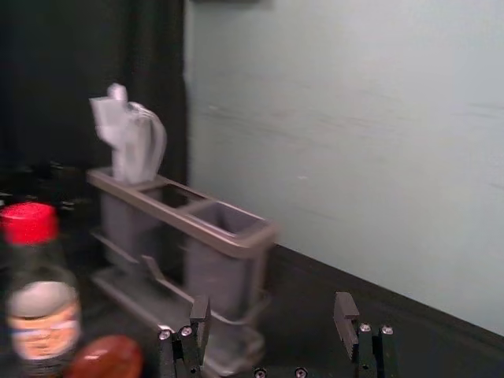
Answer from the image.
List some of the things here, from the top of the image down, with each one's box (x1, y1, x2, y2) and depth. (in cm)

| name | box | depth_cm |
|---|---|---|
| gray plastic utensil holder | [88, 169, 278, 376] | 29.1 |
| glass bottle with red cap | [2, 202, 80, 377] | 25.0 |
| reddish-brown oval object | [65, 335, 143, 378] | 29.4 |

